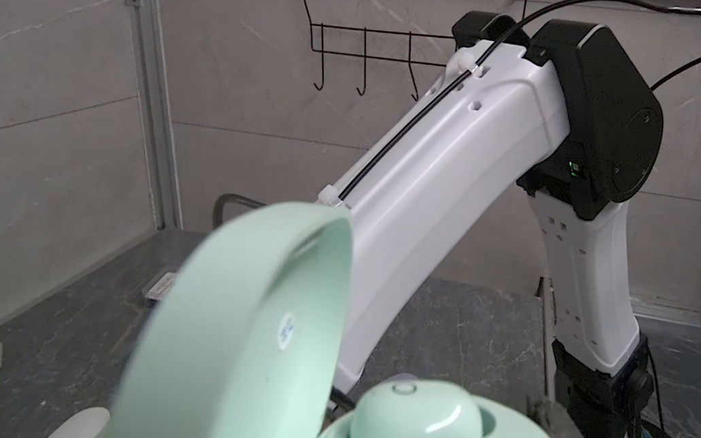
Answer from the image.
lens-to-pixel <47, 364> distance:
642 millimetres
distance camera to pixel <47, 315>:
727 millimetres
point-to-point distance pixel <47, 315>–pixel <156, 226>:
280 millimetres
